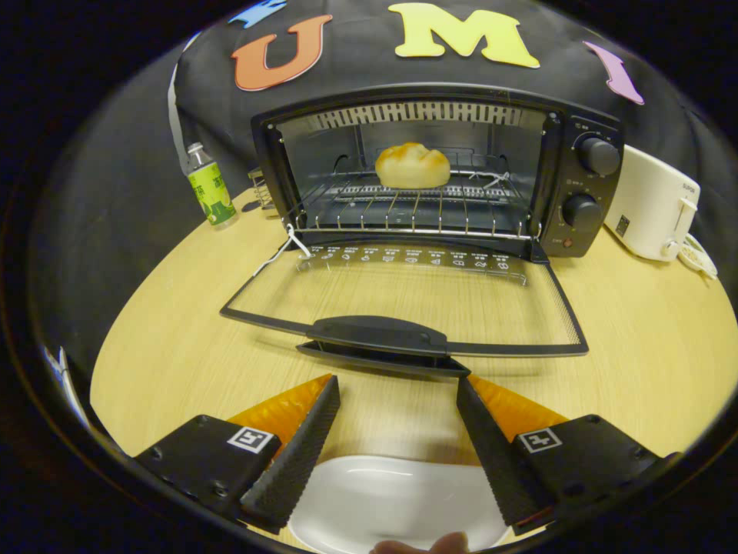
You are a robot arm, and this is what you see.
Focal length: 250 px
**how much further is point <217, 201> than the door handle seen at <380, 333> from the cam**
About 24.4 cm.

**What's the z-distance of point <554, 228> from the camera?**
About 17.6 cm.

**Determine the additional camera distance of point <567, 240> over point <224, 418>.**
About 3.7 cm.

